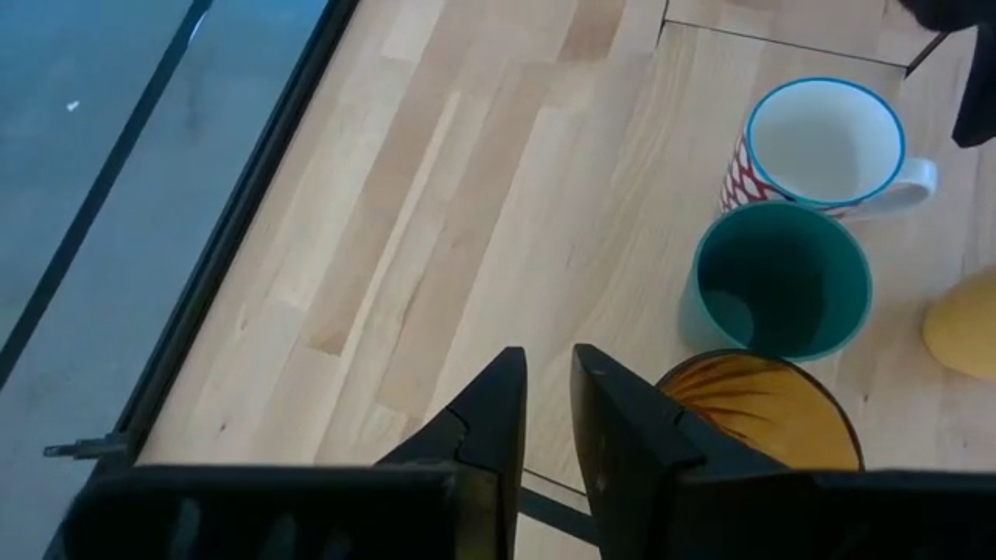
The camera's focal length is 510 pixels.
Question: After a quarter turn to the right, which edge would the dark green cup be closer to, the bottom or top?
Answer: bottom

Question: To get closer to the dark green cup, which way should the gripper slide sideways in the camera's view, right or left?
Answer: right

